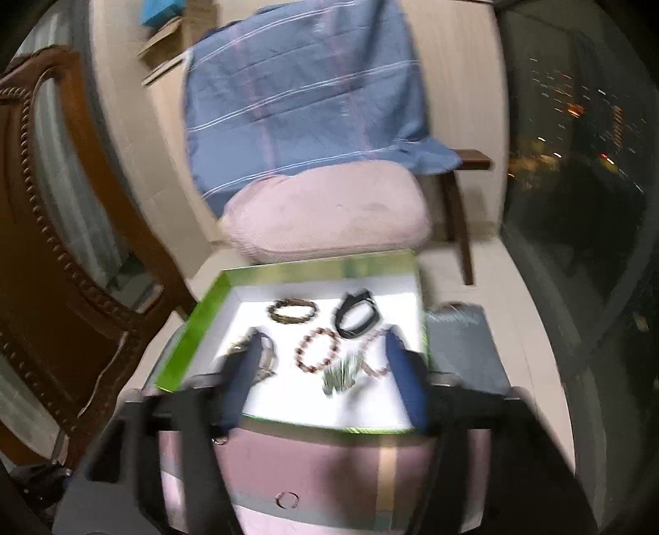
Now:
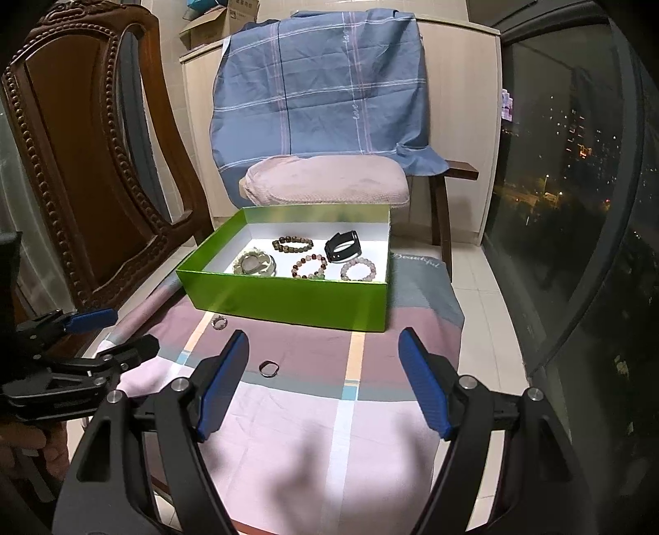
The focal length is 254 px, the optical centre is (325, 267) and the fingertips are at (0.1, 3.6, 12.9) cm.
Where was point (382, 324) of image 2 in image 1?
[418, 439]
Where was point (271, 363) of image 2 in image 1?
[289, 493]
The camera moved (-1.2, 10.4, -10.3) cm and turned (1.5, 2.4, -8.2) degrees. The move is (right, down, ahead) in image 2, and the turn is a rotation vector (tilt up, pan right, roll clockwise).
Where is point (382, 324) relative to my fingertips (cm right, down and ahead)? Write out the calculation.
Same point in image 1: (418, 439)
Lens distortion: too large to triangulate
Depth by eye: about 27.0 cm
Right of the camera: about 6.3 cm
Down from the camera: about 6.2 cm
Offset = (right, down, depth) - fingertips = (6.3, 6.2, 27.0) - (0.1, 3.6, 12.9) = (6.2, 2.6, 14.1) cm
Between the fingers? no
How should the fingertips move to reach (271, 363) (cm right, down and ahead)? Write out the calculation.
Same point in image 1: (289, 493)
Lens distortion: too large to triangulate
Depth by eye: about 26.0 cm
Right of the camera: about -5.9 cm
Down from the camera: about 10.5 cm
Offset = (right, down, depth) - fingertips = (-5.9, 10.5, 26.0) - (0.1, 3.6, 12.9) = (-6.0, 6.9, 13.1) cm
Between the fingers? no
